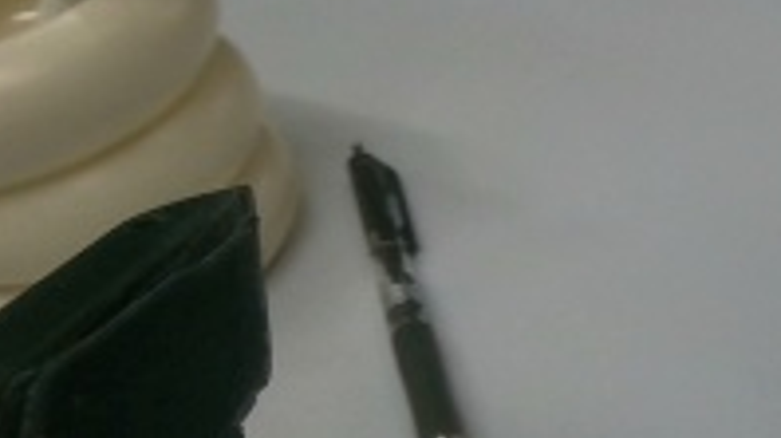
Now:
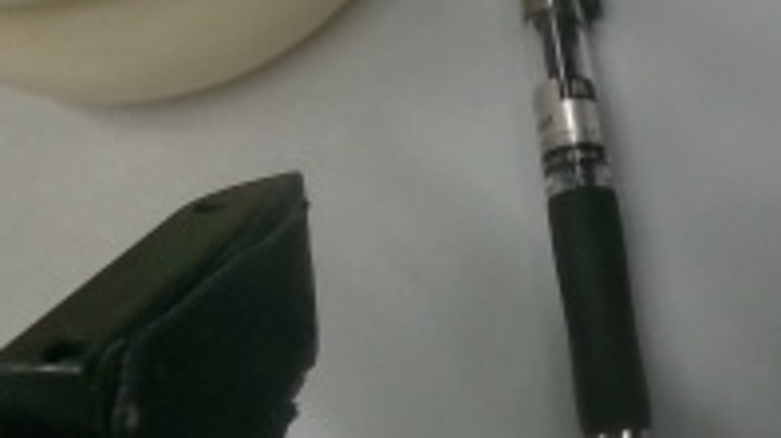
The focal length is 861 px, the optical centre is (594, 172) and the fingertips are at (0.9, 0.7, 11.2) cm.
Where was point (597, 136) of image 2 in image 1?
[419, 300]
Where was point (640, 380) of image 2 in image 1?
[458, 417]
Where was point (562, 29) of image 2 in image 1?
[391, 253]
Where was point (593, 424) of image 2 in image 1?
out of view
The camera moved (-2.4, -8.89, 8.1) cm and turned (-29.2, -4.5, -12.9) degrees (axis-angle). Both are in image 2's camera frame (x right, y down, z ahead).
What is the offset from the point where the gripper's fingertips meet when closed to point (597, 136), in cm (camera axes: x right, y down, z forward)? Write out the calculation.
In image 1: (419, 300)
Lens distortion: small
Without the rotation = (419, 300) rotated by (29.2, 4.5, 12.9) degrees = (507, -188)
Shift in y = -188 − 136 = -324 px
Pixels from centre = -188 − 172 = -360 px
Depth = (focal length × move down − pixels from centre × move ahead) / shift = (861 × (-8.89) − (-360) × 8.1) / (-324) = (-7654.29 − (-2916)) / (-324) = -4738.29 / (-324) = 14.6 cm
Right of the camera = (x − centre x) × depth / focal length = (597 − 594) × 14.6 / 861 = 0.1 cm
Down from the camera = (y − centre y) × depth / focal length = (136 − 172) × 14.6 / 861 = -0.6 cm
Offset = (right, down, depth) − fingertips = (0.1, -0.6, 14.6) − (0.9, 0.7, 11.2) = (-0.8, -1.3, 3.4) cm
If I closed now, would that point be between the fingertips? no
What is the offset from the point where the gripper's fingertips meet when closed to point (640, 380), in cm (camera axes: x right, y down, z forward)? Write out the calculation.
In image 1: (458, 417)
Lens distortion: small
Without the rotation = (458, 417) rotated by (29.2, 4.5, 12.9) degrees = (527, -57)
Shift in y = -57 − 380 = -437 px
Pixels from centre = -57 − 172 = -229 px
Depth = (focal length × move down − pixels from centre × move ahead) / shift = (861 × (-8.89) − (-229) × 8.1) / (-437) = (-7654.29 − (-1854.9)) / (-437) = -5799.39 / (-437) = 13.3 cm
Right of the camera = (x − centre x) × depth / focal length = (640 − 594) × 13.3 / 861 = 0.7 cm
Down from the camera = (y − centre y) × depth / focal length = (380 − 172) × 13.3 / 861 = 3.2 cm
Offset = (right, down, depth) − fingertips = (0.7, 3.2, 13.3) − (0.9, 0.7, 11.2) = (-0.2, 2.5, 2.1) cm
If I closed now, would that point be between the fingertips? no
